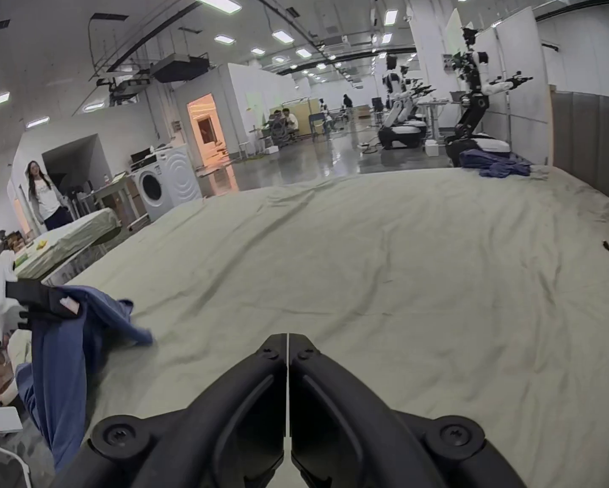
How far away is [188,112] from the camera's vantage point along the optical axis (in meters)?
6.367

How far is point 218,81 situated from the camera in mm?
5794

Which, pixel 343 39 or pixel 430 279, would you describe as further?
pixel 343 39

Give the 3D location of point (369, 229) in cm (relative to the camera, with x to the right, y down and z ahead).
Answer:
(14.8, -3.3, 53.9)

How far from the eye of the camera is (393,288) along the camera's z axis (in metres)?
0.357

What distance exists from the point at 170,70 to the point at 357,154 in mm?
5767

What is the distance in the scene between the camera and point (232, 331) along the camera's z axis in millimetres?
340

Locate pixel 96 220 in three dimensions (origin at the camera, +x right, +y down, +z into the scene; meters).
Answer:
(-1.426, -0.156, 1.238)

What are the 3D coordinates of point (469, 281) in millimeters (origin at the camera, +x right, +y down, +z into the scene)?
(262, 60, 325)

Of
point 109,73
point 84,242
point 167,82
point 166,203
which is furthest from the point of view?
point 167,82

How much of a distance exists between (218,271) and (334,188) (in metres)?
0.543

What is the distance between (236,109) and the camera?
6.105 m

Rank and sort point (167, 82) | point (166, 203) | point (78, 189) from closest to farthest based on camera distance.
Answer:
1. point (166, 203)
2. point (78, 189)
3. point (167, 82)

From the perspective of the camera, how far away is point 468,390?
188 mm

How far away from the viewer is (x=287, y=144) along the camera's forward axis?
21.259 ft

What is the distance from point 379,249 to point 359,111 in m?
6.917

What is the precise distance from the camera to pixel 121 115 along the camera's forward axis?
5.108 m

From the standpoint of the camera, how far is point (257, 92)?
6488mm

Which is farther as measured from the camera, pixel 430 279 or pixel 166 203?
pixel 166 203

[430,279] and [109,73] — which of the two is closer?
[430,279]

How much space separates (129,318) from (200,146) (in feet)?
24.857

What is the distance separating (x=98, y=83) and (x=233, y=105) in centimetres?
411.2

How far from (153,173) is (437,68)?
19.804 ft
